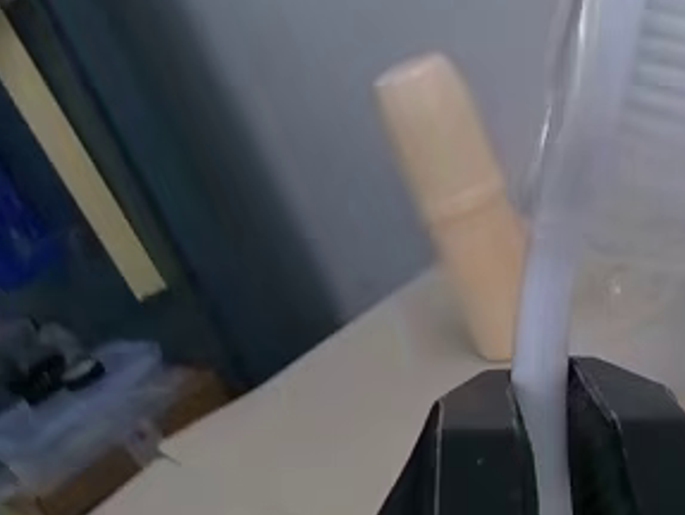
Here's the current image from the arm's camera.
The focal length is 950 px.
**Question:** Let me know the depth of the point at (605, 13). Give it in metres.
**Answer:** I'd estimate 0.097 metres.

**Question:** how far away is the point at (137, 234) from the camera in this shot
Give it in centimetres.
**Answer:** The depth is 113.3 centimetres.

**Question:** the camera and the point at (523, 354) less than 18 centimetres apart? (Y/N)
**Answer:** Y.

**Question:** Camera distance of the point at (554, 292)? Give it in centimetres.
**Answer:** Maybe 9.6 centimetres.

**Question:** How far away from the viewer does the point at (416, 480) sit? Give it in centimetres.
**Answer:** I'd estimate 7.2 centimetres.

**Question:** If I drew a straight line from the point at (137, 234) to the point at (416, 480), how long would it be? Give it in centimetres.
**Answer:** The distance is about 108.7 centimetres.

